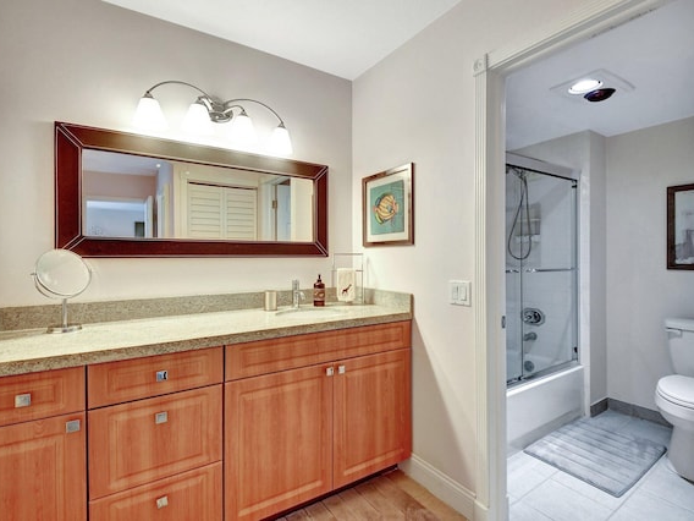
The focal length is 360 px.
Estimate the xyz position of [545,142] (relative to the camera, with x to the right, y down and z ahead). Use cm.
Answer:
(167, -100, 311)

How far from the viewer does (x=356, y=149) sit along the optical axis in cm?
242

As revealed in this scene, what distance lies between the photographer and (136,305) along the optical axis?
5.63 feet

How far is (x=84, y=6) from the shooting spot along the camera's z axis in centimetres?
162

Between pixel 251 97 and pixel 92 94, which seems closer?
pixel 92 94

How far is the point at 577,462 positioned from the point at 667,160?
2.20m

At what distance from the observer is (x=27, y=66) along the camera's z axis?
1.51m

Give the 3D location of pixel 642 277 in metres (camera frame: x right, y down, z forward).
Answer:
(2.21, 0.12, 2.79)

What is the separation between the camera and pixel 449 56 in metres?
1.78

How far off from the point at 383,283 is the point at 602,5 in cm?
151

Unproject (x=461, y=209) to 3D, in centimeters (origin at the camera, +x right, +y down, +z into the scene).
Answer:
(53, -24, 172)

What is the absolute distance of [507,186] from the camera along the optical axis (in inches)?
112

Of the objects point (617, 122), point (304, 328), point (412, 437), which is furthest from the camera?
point (617, 122)

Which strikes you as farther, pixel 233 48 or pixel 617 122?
pixel 617 122

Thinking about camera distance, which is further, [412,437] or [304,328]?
[412,437]

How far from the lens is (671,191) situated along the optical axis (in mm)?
2653

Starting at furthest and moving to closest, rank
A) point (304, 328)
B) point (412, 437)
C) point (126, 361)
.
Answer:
point (412, 437), point (304, 328), point (126, 361)

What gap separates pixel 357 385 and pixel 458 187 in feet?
3.51

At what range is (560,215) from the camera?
2992mm

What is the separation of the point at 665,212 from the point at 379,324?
238 cm

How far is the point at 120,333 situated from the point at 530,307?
2927mm

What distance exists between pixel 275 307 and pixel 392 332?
25.9 inches

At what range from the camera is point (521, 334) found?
2964mm
